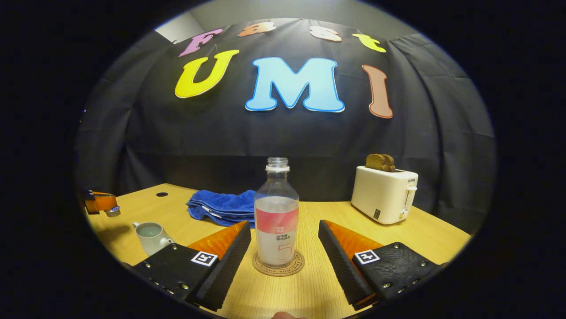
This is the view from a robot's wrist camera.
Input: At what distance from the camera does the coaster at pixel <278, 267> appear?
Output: 17.7 centimetres
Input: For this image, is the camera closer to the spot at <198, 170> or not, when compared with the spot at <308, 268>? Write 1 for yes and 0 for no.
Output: 0
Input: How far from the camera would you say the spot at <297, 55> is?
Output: 47.3 centimetres
